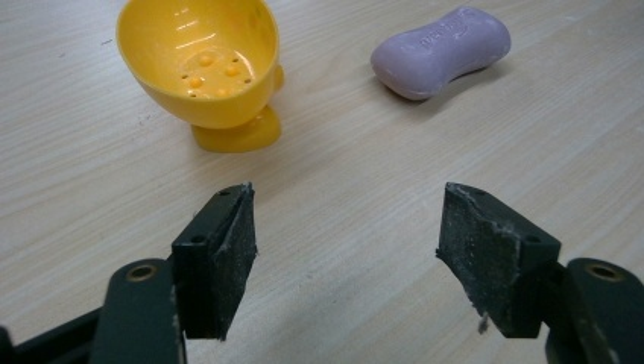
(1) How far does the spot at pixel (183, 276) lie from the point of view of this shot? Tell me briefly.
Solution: 0.067 m.
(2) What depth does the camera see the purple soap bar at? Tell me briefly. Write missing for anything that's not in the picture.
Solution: Maybe 0.191 m.
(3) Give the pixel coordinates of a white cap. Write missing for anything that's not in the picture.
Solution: missing
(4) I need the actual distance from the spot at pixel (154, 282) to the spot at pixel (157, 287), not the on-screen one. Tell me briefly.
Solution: About 0.002 m apart.
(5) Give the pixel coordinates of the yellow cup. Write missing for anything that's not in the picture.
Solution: (201, 64)
